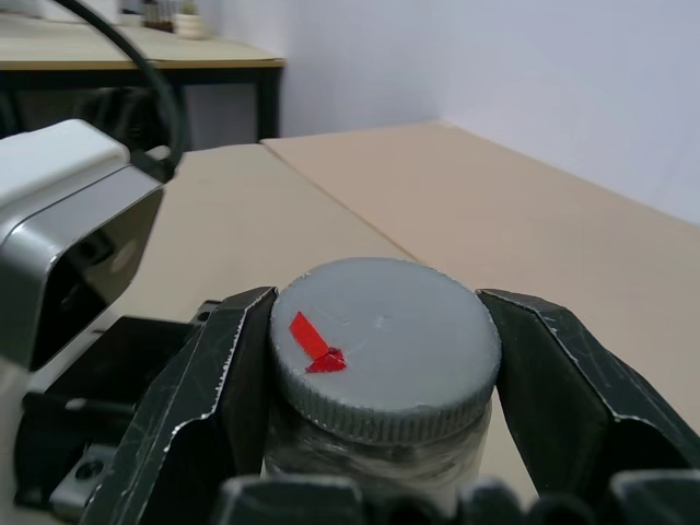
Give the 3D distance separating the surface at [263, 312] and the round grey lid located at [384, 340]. Around 2.5 cm.
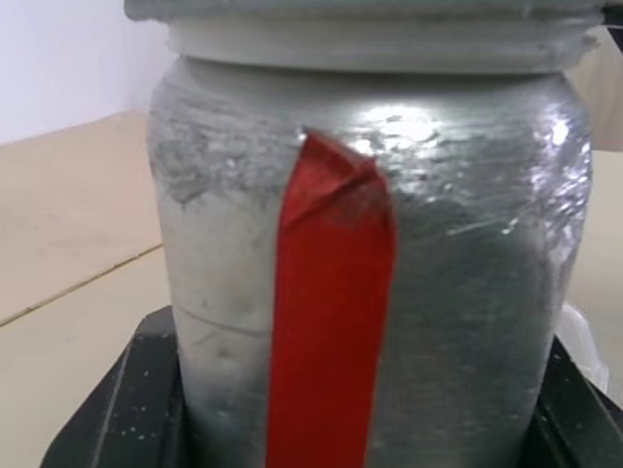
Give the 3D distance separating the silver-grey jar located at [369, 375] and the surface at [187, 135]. Around 2.9 cm.
